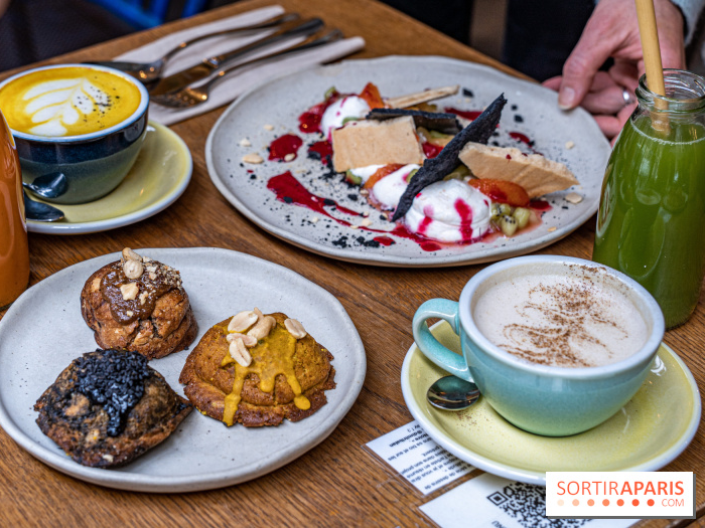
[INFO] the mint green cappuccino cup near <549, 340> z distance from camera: 60.5 cm
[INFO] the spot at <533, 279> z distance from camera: 64.2 cm
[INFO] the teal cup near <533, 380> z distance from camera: 58.0 cm
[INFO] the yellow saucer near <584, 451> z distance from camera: 61.4 cm
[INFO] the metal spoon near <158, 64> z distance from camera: 99.7 cm
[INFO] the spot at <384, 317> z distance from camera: 72.7 cm
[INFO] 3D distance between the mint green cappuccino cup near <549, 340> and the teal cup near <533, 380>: 3.3 cm
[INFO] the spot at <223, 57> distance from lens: 101.2 cm
